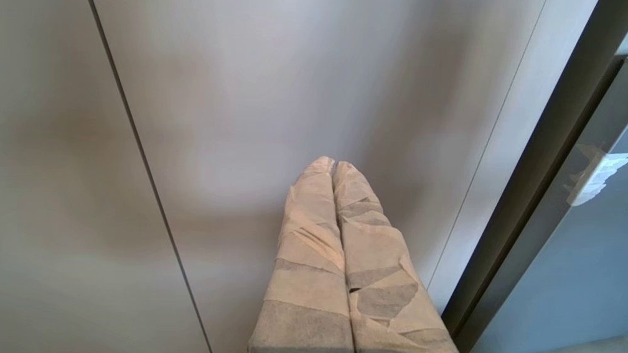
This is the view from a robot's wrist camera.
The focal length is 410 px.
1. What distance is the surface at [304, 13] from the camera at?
about 40.5 cm
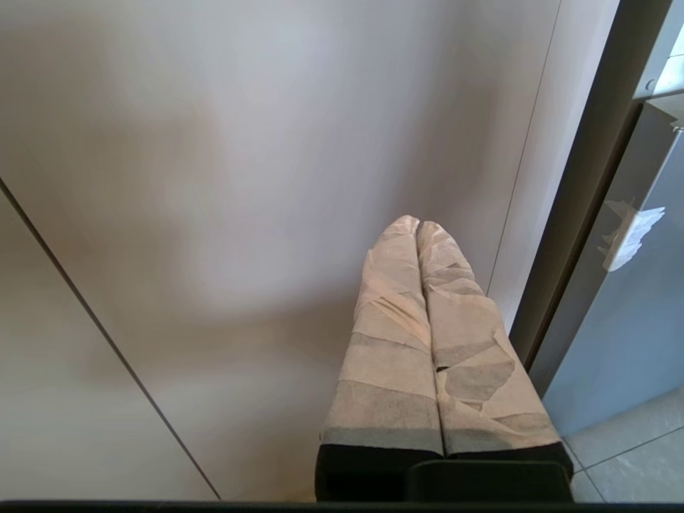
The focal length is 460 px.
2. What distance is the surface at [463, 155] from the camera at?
about 46.6 cm
